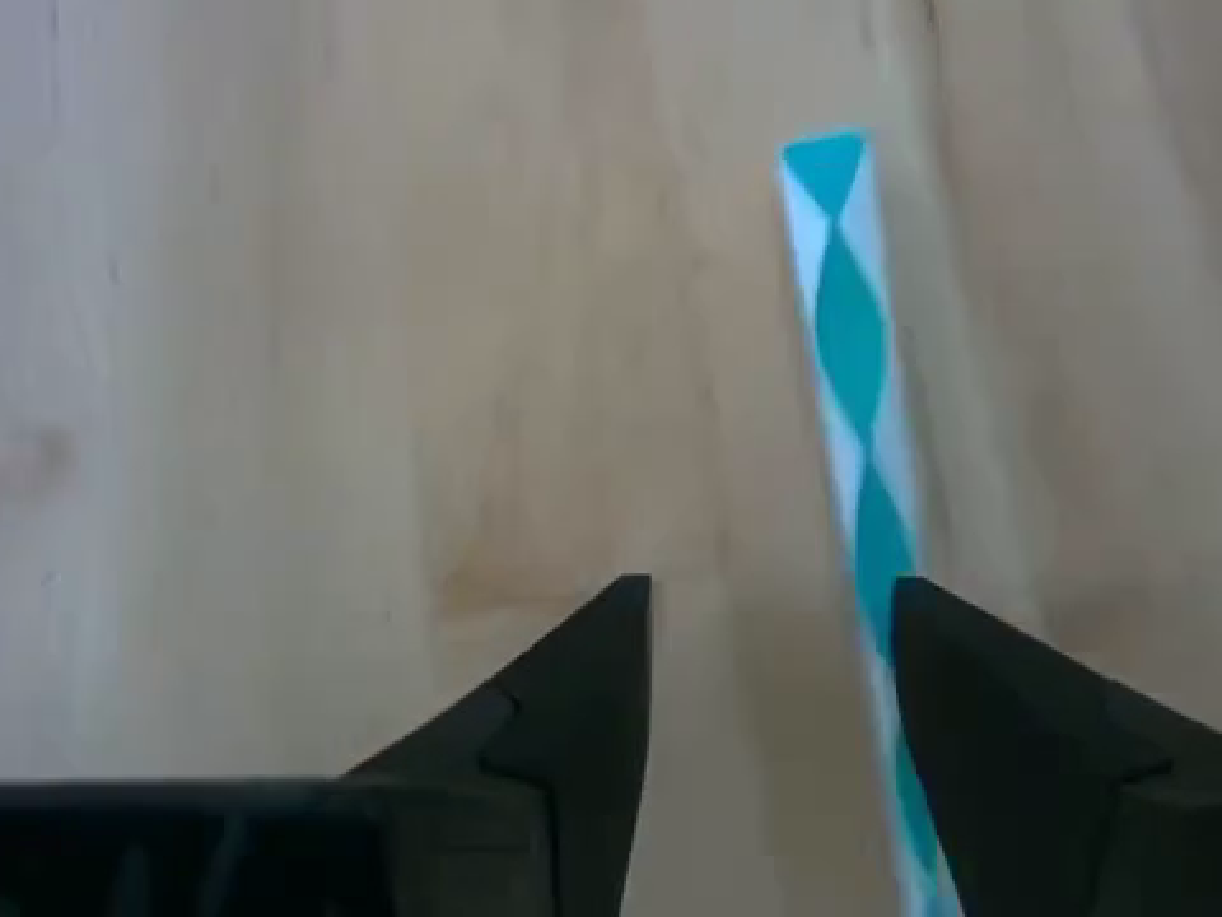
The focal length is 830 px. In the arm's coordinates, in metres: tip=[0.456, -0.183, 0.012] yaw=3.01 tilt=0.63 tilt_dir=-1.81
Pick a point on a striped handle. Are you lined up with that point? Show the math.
Striped handle: at (859, 436)
Going straight down, the gripper lands at: (763, 618)
Error right in the image ≈ 0.014 m
Error up in the image ≈ 0.026 m
Image right, in the arm's axes = (cos(yaw), sin(yaw)) = (cos(3.01), sin(3.01)) = (-0.991, 0.131)
Image up, in the arm's axes = (-sin(yaw), cos(yaw)) = (-0.131, -0.991)
Move = error right · image right + error up · image up = 0.014 · (-0.991, 0.131) + 0.026 · (-0.131, -0.991) = (-0.017, -0.024) m
Goal = tip + move = (0.456, -0.183) + (-0.017, -0.024) = (0.439, -0.207) m
Distance to move = √((-0.017)² + (-0.024)²) = 0.029 m
Lined up (within 0.02 m)? 0.029 ≥ 0.02, so no
